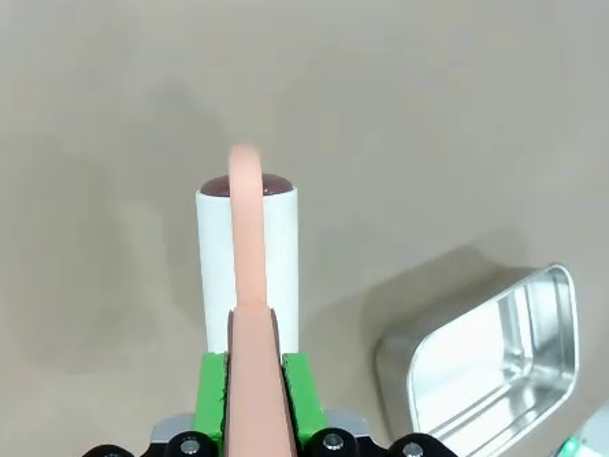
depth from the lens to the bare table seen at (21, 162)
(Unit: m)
0.257 m
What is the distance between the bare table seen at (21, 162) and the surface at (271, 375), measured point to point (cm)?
21.8 cm
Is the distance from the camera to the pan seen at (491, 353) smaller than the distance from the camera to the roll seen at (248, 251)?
no
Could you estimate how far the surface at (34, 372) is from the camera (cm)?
26.0 cm
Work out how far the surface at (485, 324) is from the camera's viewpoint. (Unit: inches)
16.0 in
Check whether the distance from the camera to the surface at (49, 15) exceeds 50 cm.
no
